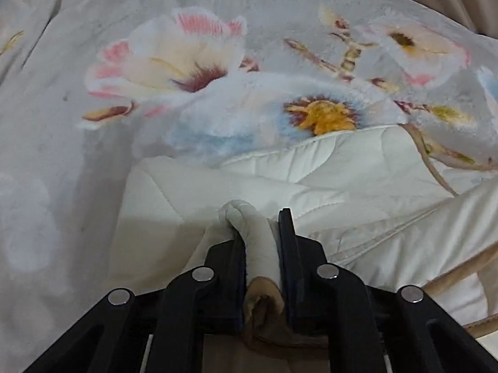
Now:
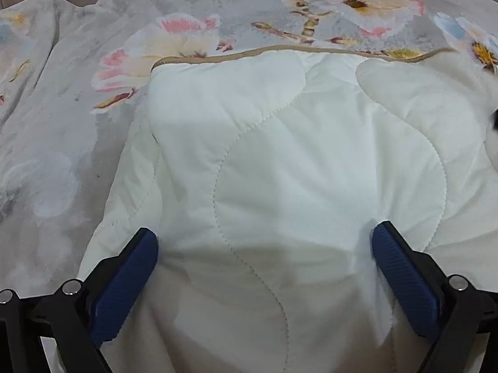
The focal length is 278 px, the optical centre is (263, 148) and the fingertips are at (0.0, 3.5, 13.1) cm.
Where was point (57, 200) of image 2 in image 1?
[32, 249]
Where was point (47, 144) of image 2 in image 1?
[25, 156]
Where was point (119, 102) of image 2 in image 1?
[114, 119]
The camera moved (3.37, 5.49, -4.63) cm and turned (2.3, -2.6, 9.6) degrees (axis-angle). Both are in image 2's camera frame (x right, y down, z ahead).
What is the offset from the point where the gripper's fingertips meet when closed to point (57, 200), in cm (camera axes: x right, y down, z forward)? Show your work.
Match in image 1: (32, 249)
Lens distortion: too large to triangulate
Depth by eye ~ 17.8 cm
Right of the camera ~ -16.8 cm
Down from the camera ~ 4.2 cm
From the fingertips = (right, down, depth) - fingertips = (-16.8, 4.2, 17.8) - (0.0, 3.5, 13.1) = (-16.8, 0.7, 4.7) cm
Between the fingers? no
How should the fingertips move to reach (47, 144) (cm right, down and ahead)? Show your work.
Match in image 1: (25, 156)
Lens distortion: too large to triangulate
Depth by eye ~ 23.4 cm
Right of the camera ~ -23.4 cm
Down from the camera ~ -0.5 cm
From the fingertips = (right, down, depth) - fingertips = (-23.4, -0.5, 23.4) - (0.0, 3.5, 13.1) = (-23.4, -4.0, 10.3) cm
Between the fingers? no
